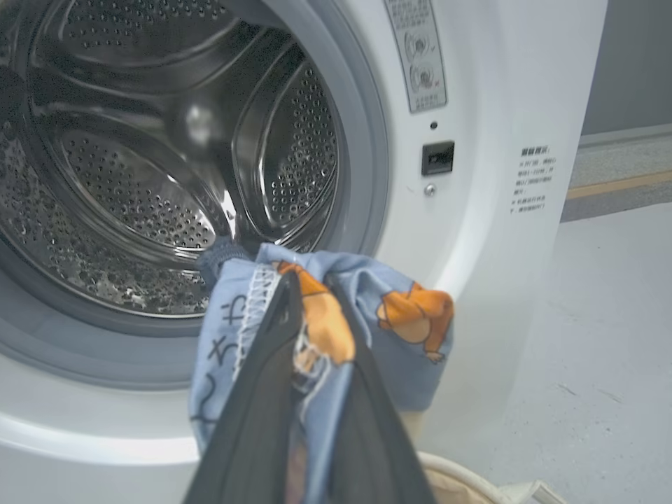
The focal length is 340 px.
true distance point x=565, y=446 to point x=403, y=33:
67.5 cm
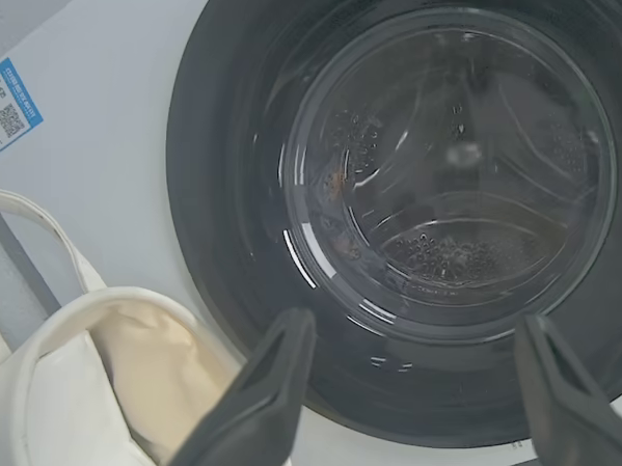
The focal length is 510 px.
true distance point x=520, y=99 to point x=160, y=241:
39.7 cm
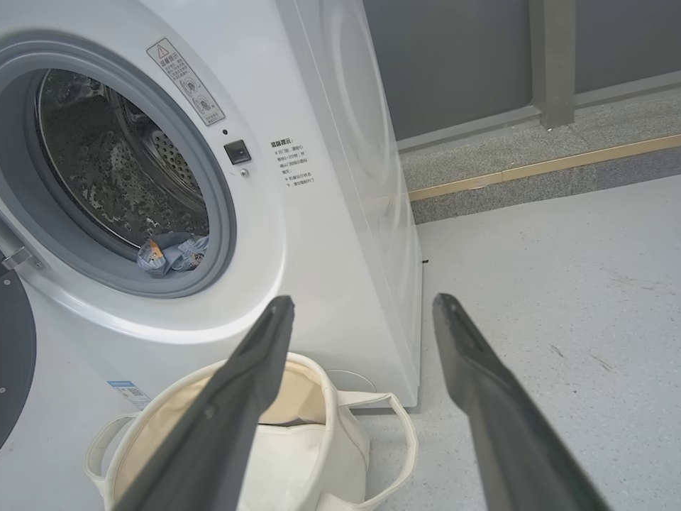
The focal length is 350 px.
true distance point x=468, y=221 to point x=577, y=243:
32.9 cm
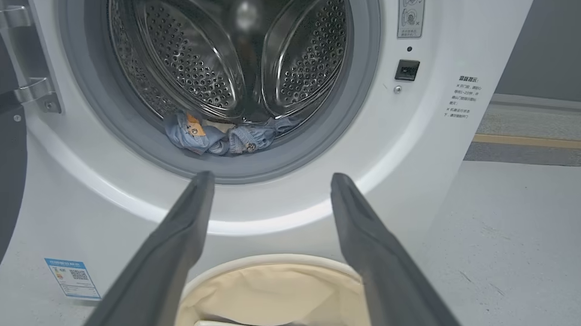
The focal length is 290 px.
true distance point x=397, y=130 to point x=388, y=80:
6.8 cm
